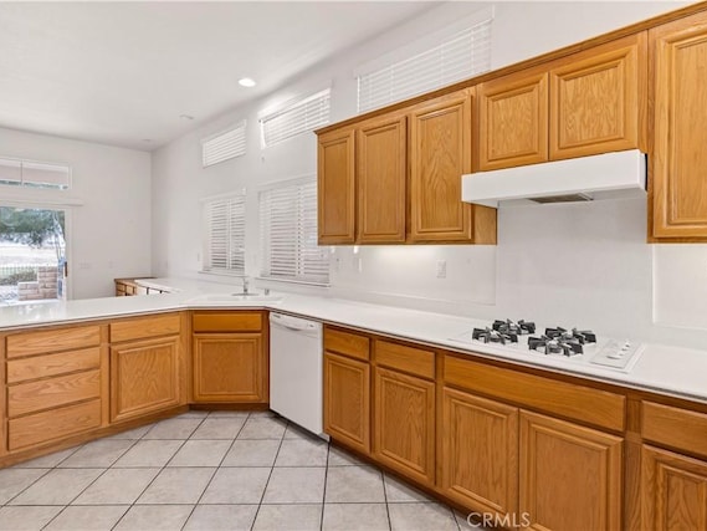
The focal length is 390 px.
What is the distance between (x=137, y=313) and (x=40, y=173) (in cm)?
440

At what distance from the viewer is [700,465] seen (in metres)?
1.29

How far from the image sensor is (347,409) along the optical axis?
257 cm

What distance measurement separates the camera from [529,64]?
1.94 m

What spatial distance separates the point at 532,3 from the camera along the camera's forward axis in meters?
2.25

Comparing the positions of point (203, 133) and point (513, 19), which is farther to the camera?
point (203, 133)

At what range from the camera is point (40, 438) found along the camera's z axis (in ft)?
8.50

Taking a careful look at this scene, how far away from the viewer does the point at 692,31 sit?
4.99ft

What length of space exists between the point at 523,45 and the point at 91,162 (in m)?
6.47

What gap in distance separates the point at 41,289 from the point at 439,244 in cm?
623

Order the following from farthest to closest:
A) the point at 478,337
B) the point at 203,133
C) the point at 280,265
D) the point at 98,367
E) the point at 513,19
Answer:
the point at 203,133, the point at 280,265, the point at 98,367, the point at 513,19, the point at 478,337

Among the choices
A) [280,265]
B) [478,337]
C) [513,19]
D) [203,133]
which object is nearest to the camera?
[478,337]

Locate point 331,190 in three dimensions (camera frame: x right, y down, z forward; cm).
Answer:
(-18, -59, 307)

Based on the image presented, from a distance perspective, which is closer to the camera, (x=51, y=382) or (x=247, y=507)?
(x=247, y=507)

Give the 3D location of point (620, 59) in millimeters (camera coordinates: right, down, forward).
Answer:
(1158, -895, 1679)

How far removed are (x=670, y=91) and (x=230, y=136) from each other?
454 cm

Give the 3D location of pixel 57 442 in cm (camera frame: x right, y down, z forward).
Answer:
(-202, 120, 268)

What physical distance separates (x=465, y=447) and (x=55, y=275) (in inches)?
256

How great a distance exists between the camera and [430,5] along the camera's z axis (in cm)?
273

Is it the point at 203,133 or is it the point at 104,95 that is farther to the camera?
the point at 203,133

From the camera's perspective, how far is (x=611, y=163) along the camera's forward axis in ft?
5.17

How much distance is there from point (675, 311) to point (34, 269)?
7.35 meters

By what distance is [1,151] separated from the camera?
5410mm
